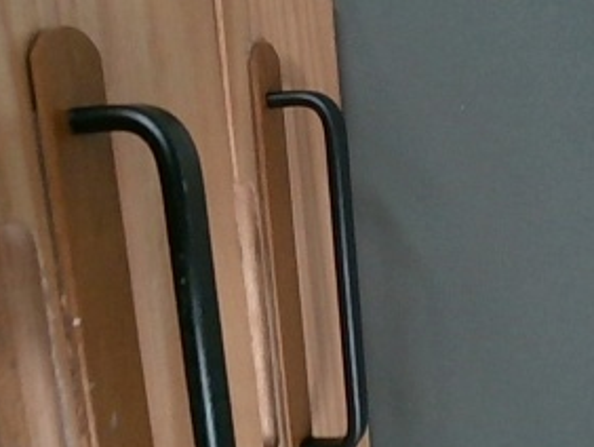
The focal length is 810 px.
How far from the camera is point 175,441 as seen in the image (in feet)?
0.831

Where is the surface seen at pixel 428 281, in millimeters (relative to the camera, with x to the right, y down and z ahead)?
(80, 35, 490)

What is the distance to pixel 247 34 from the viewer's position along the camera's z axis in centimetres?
34.6

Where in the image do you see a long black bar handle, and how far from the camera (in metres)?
[199, 363], 0.221 metres

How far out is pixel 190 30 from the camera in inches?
11.75

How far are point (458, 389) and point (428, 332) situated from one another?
4.0cm

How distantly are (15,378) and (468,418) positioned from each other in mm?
356

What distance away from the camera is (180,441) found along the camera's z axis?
256 mm

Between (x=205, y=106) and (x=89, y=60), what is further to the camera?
(x=205, y=106)

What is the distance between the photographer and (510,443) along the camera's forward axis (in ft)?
1.606

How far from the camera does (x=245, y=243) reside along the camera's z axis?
334 mm

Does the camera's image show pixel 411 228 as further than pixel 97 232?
Yes

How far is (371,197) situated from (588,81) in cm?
14.2

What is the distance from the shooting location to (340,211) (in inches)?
14.03

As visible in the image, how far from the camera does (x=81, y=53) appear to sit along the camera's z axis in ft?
0.748

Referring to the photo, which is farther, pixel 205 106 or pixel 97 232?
pixel 205 106

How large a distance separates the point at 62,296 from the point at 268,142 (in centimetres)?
16.2

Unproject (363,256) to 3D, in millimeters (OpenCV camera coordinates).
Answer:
(42, 20, 502)
